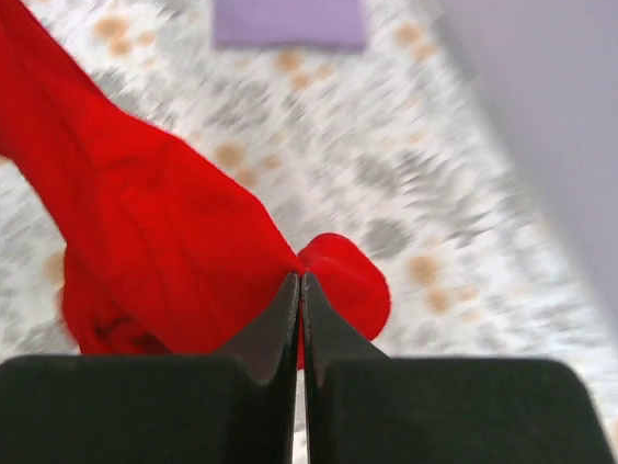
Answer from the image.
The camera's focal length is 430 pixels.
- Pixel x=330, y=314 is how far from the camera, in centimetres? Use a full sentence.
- Pixel x=330, y=314 sits 10.4 cm from the camera.
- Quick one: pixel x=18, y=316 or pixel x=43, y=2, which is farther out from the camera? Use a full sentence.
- Of pixel x=43, y=2 and pixel x=18, y=316, the one sitting further away is pixel x=43, y=2.
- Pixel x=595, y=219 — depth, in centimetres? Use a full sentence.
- The camera is separated from pixel x=595, y=219 by 52.8 cm.
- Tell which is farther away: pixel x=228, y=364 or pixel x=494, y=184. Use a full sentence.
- Ranking pixel x=228, y=364 and pixel x=494, y=184 by depth, the farther comes out as pixel x=494, y=184.
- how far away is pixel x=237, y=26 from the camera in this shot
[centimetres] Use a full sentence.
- In camera coordinates, pixel x=237, y=26 has a depth of 62.9 cm.
